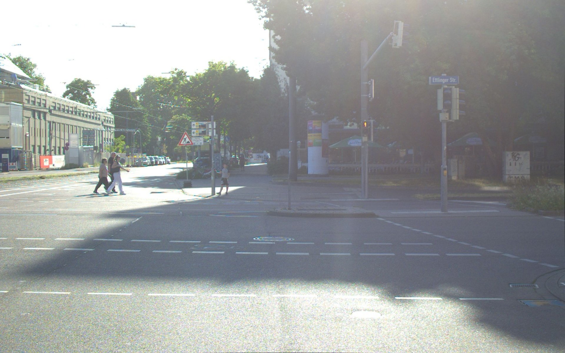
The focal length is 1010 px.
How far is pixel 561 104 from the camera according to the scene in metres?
43.3

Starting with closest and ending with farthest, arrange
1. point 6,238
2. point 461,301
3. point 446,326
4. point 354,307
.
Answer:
point 446,326, point 354,307, point 461,301, point 6,238

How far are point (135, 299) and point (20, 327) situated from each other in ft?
6.65

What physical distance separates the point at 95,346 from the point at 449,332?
10.6 ft

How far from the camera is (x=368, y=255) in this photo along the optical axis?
16359mm

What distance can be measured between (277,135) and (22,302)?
204 feet

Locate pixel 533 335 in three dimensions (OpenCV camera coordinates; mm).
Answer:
(2326, 1481, 9256)

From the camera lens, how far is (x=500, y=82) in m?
44.4

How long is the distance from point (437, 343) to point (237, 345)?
5.84 feet

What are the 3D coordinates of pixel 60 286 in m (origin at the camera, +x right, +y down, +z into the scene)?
(-2.65, 1.35, 12.13)

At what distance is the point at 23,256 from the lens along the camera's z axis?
15.4 metres

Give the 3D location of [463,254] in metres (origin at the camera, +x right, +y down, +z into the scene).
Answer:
(3.02, 1.34, 16.68)

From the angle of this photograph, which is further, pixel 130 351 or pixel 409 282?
pixel 409 282

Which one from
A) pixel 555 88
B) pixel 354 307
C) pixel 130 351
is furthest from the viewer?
pixel 555 88

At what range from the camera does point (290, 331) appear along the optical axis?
9.24 metres

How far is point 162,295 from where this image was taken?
1147 cm

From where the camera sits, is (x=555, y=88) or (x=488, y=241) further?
(x=555, y=88)

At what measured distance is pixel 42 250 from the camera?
16305 mm

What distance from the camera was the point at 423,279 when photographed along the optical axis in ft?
44.0

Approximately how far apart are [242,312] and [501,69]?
34.3 metres

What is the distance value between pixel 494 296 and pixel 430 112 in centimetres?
3303

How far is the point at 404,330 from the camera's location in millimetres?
9520

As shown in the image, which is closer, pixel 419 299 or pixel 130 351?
pixel 130 351
